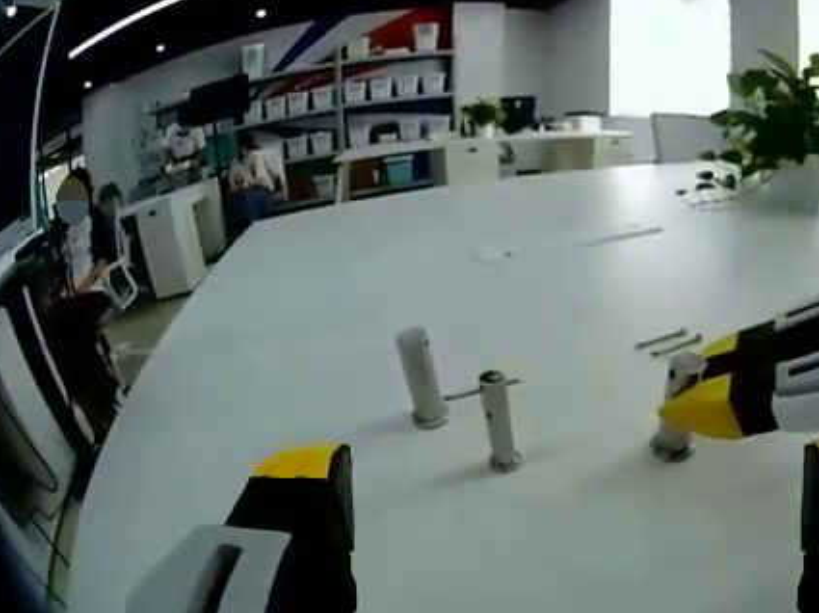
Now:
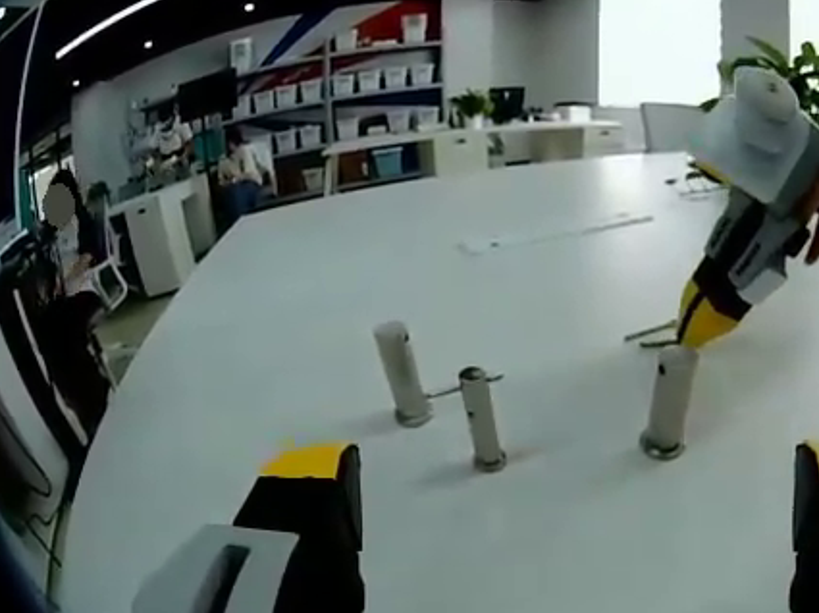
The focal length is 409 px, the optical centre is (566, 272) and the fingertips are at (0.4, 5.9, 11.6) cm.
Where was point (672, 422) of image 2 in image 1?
[682, 426]
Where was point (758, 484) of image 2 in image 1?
[766, 486]
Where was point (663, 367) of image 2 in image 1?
[674, 373]
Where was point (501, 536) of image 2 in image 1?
[515, 534]
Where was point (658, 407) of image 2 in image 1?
[668, 412]
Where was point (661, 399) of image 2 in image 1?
[671, 404]
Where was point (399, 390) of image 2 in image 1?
[418, 393]
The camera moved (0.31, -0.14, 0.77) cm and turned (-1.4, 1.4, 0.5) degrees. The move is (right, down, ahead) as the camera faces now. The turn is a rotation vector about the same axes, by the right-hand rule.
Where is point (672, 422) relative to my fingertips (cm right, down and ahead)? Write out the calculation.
Same point in image 1: (682, 426)
Lens distortion: too large to triangulate
Depth by eye ~ 20.0 cm
Right of the camera ~ 5.6 cm
Down from the camera ~ 7.9 cm
From the fingertips = (right, down, depth) - fingertips = (5.6, 7.9, 20.0) - (0.4, 5.9, 11.6) = (5.2, 2.0, 8.4) cm
Between the fingers? no
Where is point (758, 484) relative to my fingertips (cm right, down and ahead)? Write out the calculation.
Same point in image 1: (766, 486)
Lens distortion: too large to triangulate
Depth by eye ~ 18.2 cm
Right of the camera ~ 10.3 cm
Down from the camera ~ 11.5 cm
From the fingertips = (right, down, depth) - fingertips = (10.3, 11.5, 18.2) - (0.4, 5.9, 11.6) = (9.9, 5.6, 6.6) cm
Between the fingers? no
